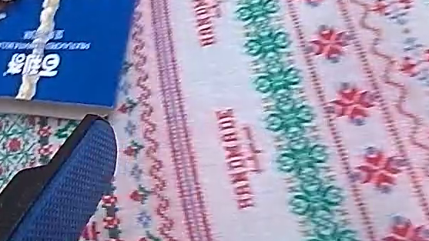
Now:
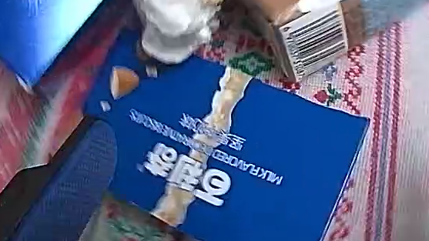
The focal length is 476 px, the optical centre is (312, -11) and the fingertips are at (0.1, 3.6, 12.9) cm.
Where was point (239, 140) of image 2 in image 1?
[60, 32]
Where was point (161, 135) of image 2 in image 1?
[13, 49]
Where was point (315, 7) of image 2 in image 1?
out of view
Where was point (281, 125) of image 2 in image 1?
[84, 14]
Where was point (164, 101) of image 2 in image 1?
[12, 29]
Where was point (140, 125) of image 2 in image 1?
[0, 49]
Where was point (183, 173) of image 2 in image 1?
[30, 65]
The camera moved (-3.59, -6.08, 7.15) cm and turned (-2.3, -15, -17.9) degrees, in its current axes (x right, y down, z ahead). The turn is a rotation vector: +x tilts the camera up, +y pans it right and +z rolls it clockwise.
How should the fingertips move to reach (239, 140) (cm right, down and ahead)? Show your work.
Same point in image 1: (60, 32)
Lens distortion: large, but it has little effect on this depth
With the camera's turn undone = (60, 32) rotated by (2.3, 15, 17.9) degrees = (203, -44)
Shift in y = -44 − 140 = -184 px
Pixels from centre = -44 − (-11) = -33 px
Depth = (focal length × move down − pixels from centre × move ahead) / shift = (476 × (-6.08) − (-33) × 7.15) / (-184) = (-2894.08 − (-235.95)) / (-184) = -2658.13 / (-184) = 14.4 cm
Right of the camera ≈ -2.3 cm
Down from the camera ≈ 4.8 cm
Offset = (right, down, depth) − fingertips = (-2.3, 4.8, 14.4) − (0.1, 3.6, 12.9) = (-2.4, 1.2, 1.5) cm
If I closed now, would that point be between the fingertips? maybe
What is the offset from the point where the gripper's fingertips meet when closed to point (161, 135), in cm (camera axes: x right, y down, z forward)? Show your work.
Same point in image 1: (13, 49)
Lens distortion: too large to triangulate
Depth ≈ 13.8 cm
Right of the camera ≈ -4.7 cm
Down from the camera ≈ 4.5 cm
Offset = (right, down, depth) − fingertips = (-4.7, 4.5, 13.8) − (0.1, 3.6, 12.9) = (-4.8, 0.9, 0.9) cm
If I closed now, would that point be between the fingertips? maybe
